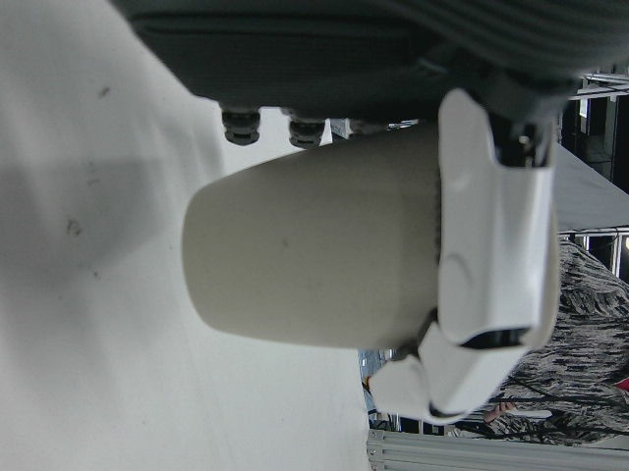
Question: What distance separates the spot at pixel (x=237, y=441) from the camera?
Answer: Roughly 315 mm.

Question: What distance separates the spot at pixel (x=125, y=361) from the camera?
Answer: Roughly 211 mm.

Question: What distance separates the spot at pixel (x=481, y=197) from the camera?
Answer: Roughly 76 mm.

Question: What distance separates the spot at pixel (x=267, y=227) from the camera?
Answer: Roughly 116 mm.

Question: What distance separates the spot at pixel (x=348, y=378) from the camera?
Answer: Roughly 631 mm.

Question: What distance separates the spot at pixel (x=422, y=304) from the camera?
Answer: Roughly 101 mm.

